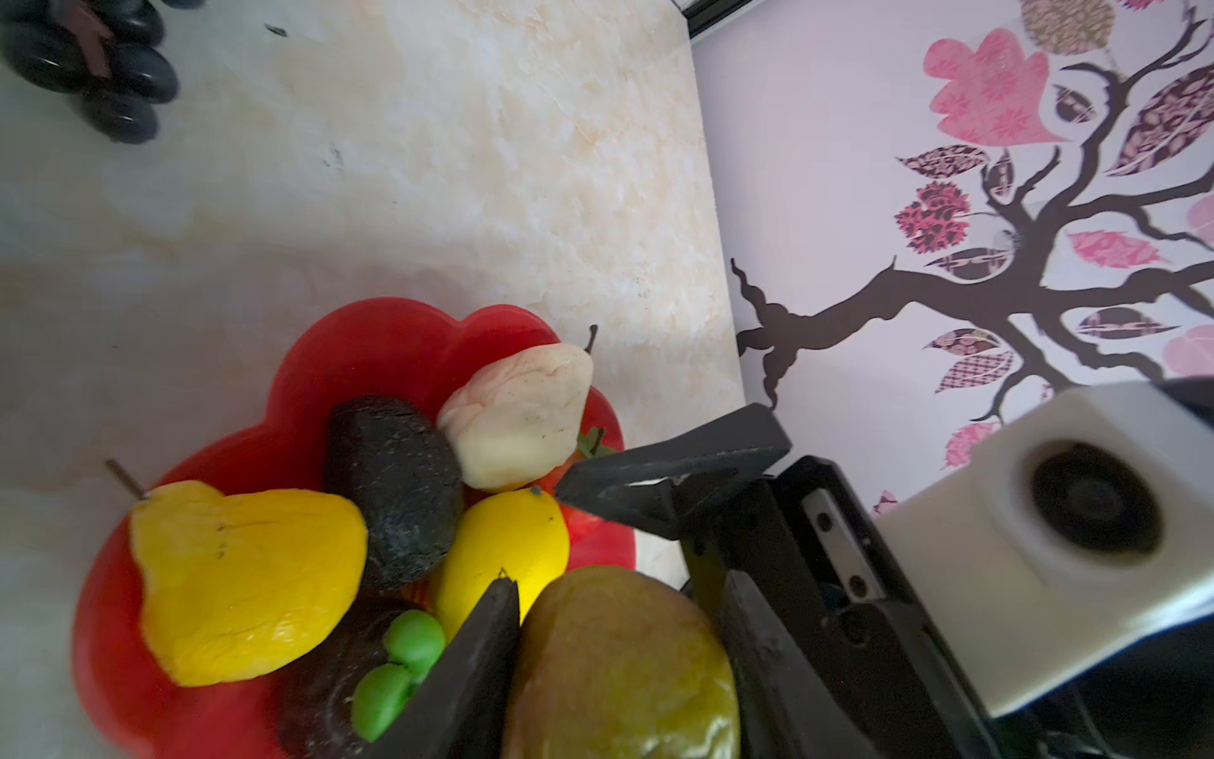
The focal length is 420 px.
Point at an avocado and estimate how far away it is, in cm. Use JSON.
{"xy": [389, 462], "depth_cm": 17.5}
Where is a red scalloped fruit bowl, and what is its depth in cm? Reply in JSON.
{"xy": [386, 346], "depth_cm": 19.1}
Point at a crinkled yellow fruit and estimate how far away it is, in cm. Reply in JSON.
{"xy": [250, 565], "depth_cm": 12.3}
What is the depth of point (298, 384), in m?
0.16
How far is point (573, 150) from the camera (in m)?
0.39
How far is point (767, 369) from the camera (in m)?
0.71
